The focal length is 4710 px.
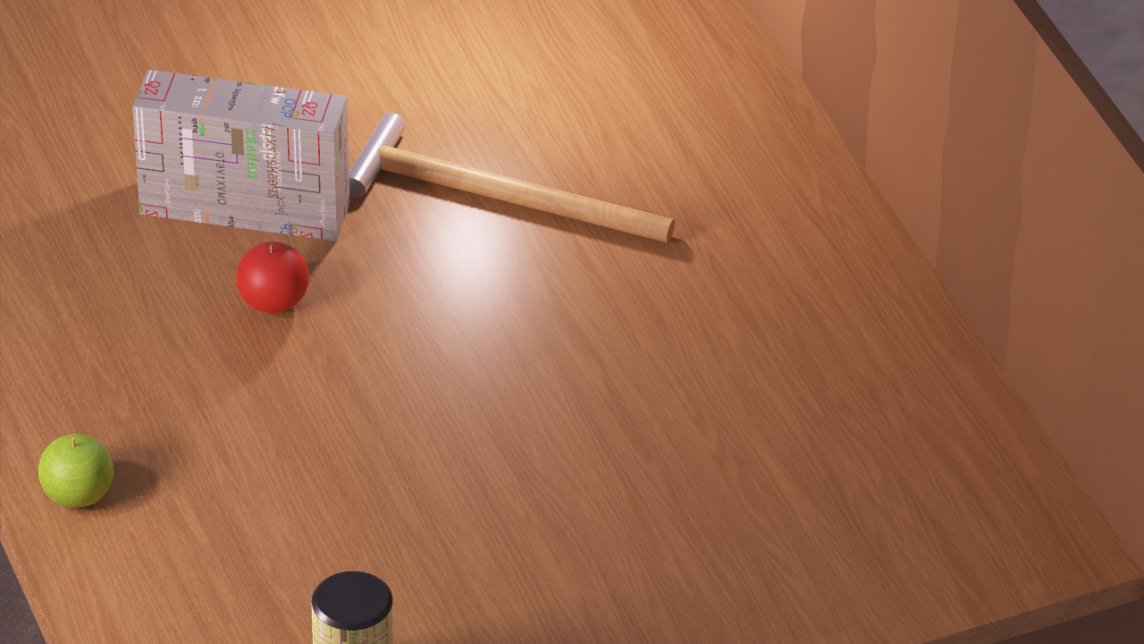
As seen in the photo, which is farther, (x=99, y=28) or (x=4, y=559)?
(x=4, y=559)

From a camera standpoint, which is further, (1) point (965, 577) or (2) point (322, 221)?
(2) point (322, 221)

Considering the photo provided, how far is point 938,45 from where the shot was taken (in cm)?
462.0

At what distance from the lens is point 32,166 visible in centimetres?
488.5

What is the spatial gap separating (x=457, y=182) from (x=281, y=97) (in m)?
0.220

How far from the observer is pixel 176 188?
479.7 centimetres

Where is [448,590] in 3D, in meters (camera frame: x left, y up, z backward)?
(0.117, -0.254, -4.449)

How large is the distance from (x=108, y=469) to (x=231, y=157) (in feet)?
1.347

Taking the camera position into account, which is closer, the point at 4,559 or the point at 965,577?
the point at 965,577

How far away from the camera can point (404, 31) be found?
5.052m

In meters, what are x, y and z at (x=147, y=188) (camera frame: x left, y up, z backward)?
(0.433, 0.136, -4.805)

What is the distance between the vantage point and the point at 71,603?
443.1 cm

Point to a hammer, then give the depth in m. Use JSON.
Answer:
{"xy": [493, 185], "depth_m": 4.839}

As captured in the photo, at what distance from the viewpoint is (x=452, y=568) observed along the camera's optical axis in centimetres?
447.0

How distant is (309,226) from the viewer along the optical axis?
4.798m

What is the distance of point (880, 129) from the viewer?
482.6 cm

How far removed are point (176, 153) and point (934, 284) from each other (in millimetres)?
778

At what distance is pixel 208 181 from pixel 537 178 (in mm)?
348
